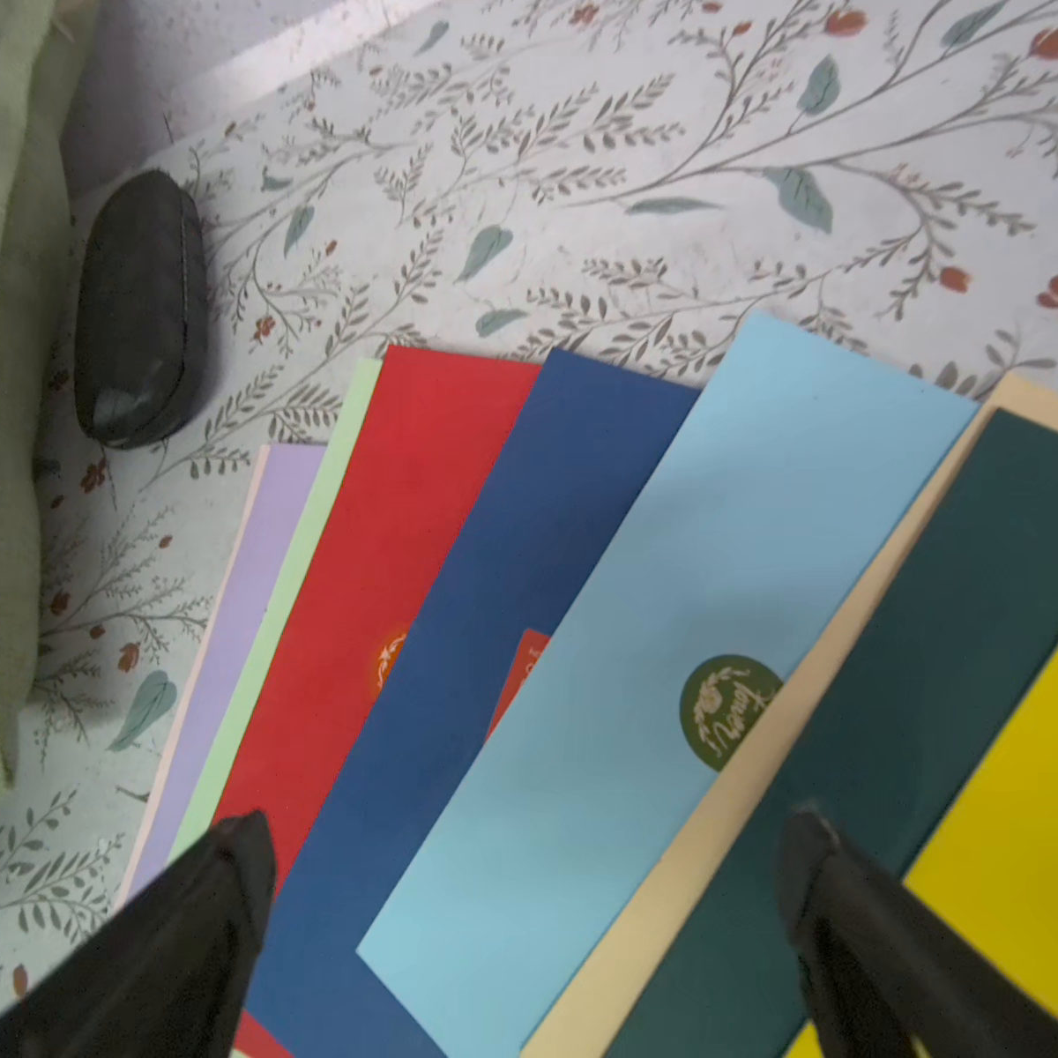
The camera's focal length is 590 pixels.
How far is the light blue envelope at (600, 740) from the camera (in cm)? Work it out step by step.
Actual size ~ 22.8 cm
Edge pixels: (412, 1012), (865, 359)
Size in pixels = sqrt((865 - 412)**2 + (1012 - 359)**2) = 795 px
Depth = focal length * actual size / size in pixels = 590 * 22.8 / 795 = 16.9 cm
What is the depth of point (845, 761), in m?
0.158
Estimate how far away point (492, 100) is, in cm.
30.4
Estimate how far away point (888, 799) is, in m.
0.152
